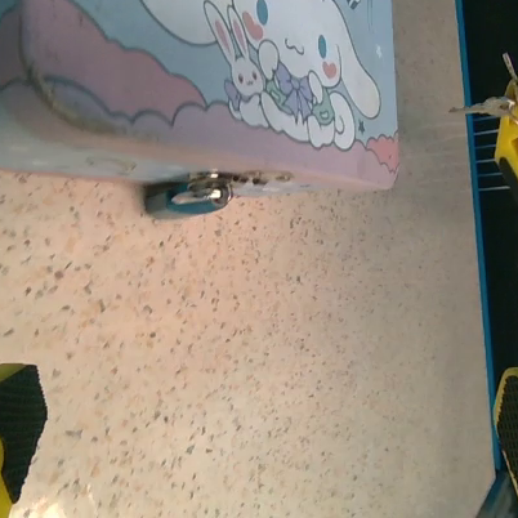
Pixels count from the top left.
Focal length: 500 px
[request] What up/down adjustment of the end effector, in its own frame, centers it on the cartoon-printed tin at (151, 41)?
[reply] 2.2 inches up
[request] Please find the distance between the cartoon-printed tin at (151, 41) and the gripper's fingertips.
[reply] approximately 3.1 inches
